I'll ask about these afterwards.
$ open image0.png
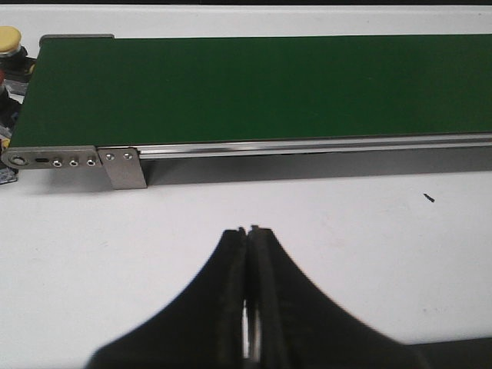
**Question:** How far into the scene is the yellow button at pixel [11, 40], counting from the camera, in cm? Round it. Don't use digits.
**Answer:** Forty centimetres.

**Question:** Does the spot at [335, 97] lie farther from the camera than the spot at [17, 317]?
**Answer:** Yes.

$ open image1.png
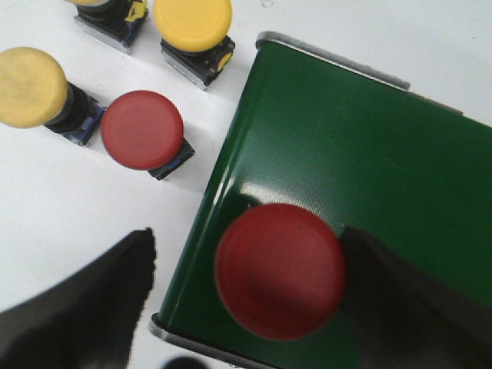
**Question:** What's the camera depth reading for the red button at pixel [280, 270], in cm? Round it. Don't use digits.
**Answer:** Ten centimetres.

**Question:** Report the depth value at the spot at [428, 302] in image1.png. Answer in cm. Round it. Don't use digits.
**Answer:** Eight centimetres.

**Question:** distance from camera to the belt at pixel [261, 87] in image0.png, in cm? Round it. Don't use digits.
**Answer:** Thirty-nine centimetres.

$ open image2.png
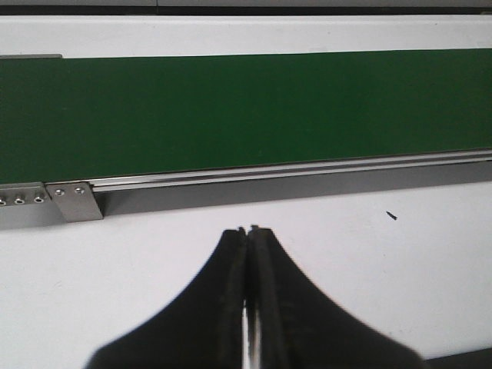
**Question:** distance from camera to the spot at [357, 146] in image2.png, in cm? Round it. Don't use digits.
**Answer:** Thirty-seven centimetres.

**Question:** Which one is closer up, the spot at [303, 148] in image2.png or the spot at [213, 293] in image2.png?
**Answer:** The spot at [213, 293] in image2.png.

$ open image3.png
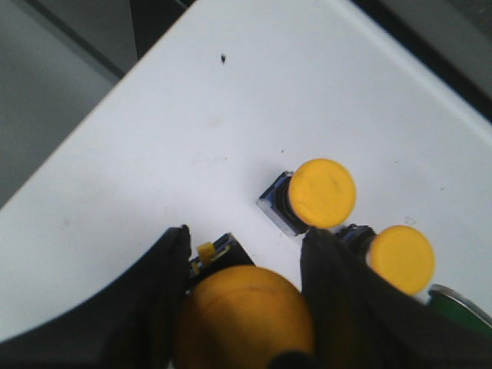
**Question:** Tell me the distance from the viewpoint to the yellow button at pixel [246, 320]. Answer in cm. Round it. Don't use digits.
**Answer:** Ten centimetres.

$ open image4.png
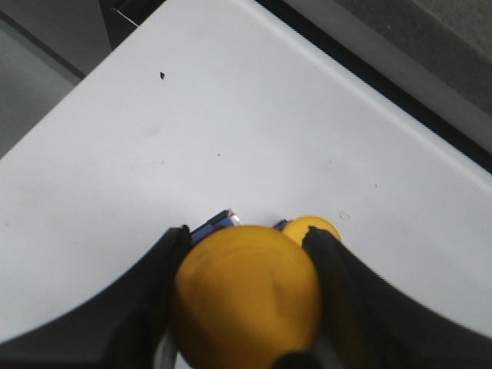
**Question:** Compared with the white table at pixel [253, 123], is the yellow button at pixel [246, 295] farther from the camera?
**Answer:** No.

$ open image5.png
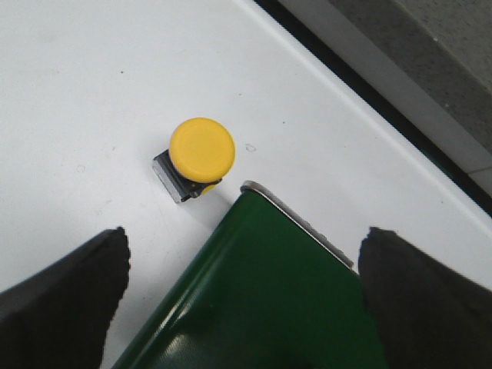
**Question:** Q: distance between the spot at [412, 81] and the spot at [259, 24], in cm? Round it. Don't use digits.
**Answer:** Fourteen centimetres.

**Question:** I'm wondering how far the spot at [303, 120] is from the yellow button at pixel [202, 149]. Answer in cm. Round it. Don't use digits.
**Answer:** Fourteen centimetres.

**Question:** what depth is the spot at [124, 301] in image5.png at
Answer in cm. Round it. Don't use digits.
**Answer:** Twenty-five centimetres.

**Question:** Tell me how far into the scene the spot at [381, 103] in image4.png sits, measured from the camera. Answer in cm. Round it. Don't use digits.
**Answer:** Thirty-four centimetres.

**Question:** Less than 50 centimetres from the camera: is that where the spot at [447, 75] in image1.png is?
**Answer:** Yes.

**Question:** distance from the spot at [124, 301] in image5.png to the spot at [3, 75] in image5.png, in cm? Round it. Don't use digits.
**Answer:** Seventeen centimetres.

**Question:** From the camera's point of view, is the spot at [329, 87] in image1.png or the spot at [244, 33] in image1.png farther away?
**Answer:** The spot at [244, 33] in image1.png.

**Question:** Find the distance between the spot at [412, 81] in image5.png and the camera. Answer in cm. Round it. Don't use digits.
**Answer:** Thirty-two centimetres.

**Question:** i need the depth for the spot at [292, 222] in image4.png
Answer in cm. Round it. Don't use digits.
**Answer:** Twenty-two centimetres.

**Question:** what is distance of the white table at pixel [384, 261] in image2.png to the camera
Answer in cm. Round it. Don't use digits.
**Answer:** Thirty-eight centimetres.

